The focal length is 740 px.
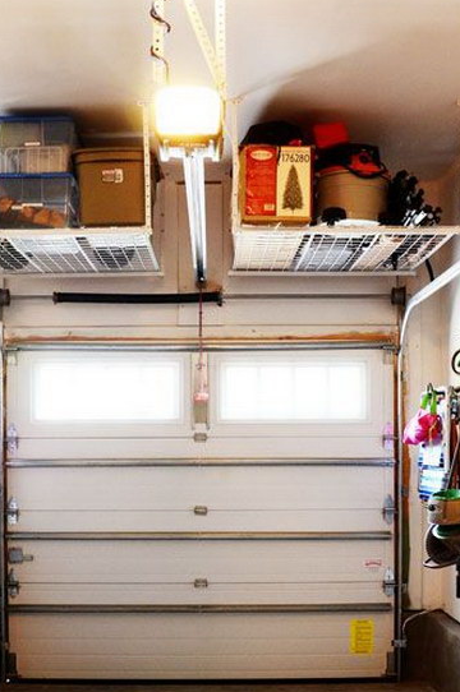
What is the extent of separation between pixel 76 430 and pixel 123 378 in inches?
19.1

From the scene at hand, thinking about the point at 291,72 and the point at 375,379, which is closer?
the point at 291,72

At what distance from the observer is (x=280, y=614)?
4.86 metres

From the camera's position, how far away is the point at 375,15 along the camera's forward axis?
350 centimetres

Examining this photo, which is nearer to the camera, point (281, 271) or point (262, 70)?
point (262, 70)

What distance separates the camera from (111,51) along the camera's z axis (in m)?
3.70

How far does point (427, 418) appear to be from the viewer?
4.59 m

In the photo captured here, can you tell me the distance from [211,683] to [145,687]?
0.45 metres

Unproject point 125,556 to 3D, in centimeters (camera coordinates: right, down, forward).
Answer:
(-71, 143, 487)

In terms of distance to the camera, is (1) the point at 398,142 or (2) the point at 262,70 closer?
(2) the point at 262,70

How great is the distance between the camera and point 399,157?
505cm

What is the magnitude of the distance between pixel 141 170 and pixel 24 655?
3232 mm

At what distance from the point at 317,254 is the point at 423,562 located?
2.22 metres

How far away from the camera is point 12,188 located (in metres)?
4.15

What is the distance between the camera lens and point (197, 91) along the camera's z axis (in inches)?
102

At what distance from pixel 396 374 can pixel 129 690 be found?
278 cm

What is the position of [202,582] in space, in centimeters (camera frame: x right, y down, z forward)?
(-18, 161, 486)

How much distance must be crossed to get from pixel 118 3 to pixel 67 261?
1723 mm

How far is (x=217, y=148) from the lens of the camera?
276 centimetres

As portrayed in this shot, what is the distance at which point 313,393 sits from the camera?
16.8 feet

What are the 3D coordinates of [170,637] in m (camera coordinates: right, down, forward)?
(-0.40, 1.98, 4.80)
